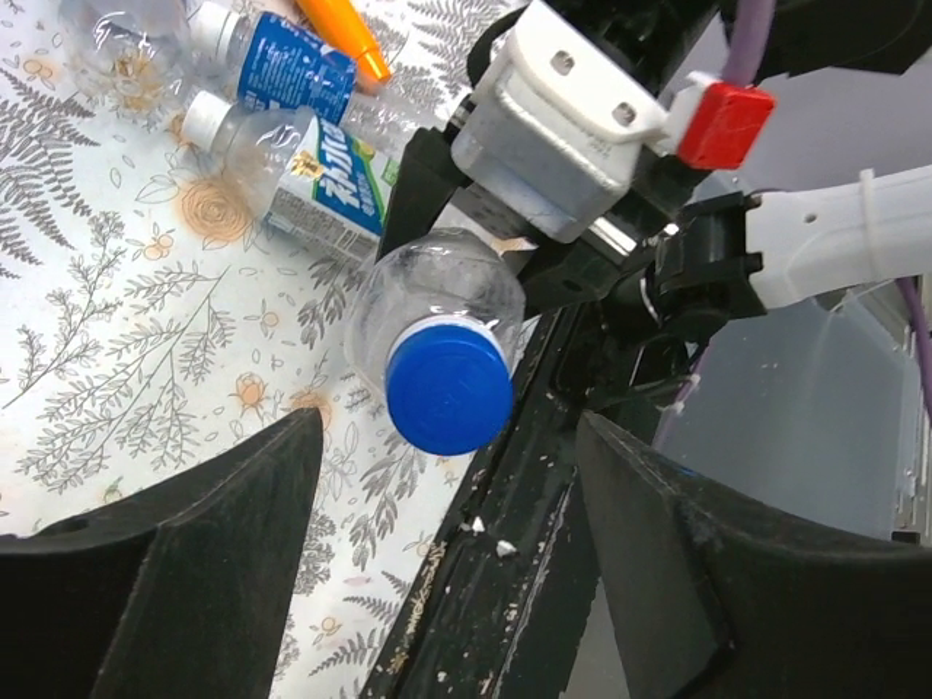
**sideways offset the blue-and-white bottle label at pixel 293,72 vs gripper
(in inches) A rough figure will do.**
left 4 in

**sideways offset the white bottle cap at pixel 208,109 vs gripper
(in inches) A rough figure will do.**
left 6 in

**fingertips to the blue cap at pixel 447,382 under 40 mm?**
yes

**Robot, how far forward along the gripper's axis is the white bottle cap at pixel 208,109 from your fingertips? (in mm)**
231 mm

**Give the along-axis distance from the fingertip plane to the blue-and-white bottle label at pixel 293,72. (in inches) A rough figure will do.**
11 in

